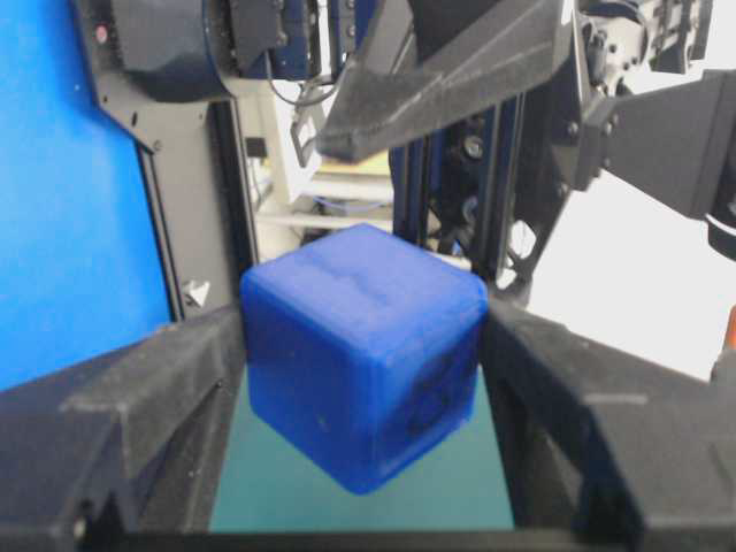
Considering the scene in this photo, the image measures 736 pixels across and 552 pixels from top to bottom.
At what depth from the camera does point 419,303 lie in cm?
14.2

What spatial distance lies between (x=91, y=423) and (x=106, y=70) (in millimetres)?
500

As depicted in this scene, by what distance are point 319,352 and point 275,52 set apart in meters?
0.462

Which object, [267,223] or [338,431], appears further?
[267,223]

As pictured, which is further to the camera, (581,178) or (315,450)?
(581,178)

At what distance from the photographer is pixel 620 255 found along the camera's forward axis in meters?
2.489

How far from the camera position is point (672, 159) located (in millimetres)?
280

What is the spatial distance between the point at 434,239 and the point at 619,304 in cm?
238.6

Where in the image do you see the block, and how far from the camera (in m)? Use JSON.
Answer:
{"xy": [358, 358], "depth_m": 0.130}

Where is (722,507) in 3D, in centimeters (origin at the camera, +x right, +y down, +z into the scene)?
(3.7, 2.3, 7.7)

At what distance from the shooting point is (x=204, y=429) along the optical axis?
13.7 cm

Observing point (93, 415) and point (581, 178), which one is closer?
point (93, 415)

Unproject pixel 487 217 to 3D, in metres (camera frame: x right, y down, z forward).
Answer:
(0.046, -0.025, 0.280)

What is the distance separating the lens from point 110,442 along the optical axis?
89mm

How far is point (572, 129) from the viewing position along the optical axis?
10.44 inches

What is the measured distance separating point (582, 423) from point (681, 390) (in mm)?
13

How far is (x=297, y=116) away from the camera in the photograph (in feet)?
3.284

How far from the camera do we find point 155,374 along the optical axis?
109mm
